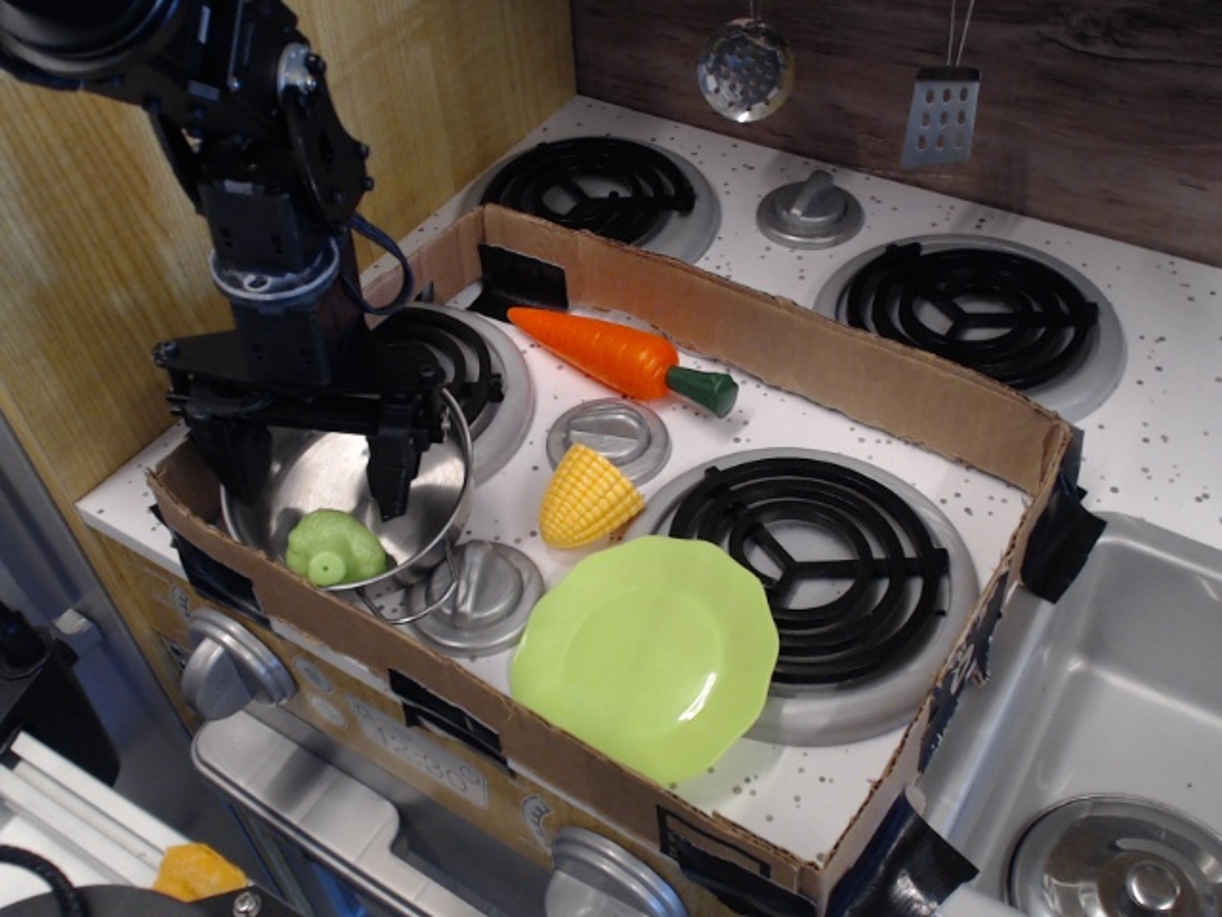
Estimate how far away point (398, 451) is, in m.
0.41
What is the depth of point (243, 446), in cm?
42.8
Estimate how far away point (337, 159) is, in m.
0.35
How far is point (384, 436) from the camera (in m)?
0.40
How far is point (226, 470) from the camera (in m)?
0.42
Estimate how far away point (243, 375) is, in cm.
39.6
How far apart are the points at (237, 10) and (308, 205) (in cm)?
7.4
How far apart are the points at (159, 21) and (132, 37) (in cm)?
0.6
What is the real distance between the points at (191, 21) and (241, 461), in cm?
19.0
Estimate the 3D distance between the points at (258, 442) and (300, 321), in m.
0.09
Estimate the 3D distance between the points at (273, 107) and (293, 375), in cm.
10.5
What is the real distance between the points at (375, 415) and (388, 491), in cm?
3.0
